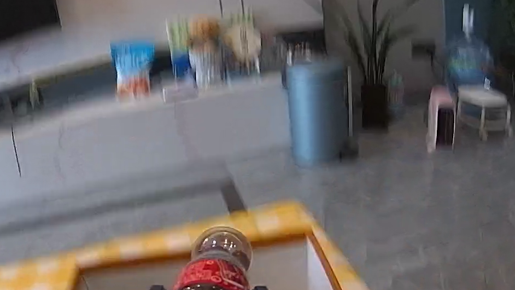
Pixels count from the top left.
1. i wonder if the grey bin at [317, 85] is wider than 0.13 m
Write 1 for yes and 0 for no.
1
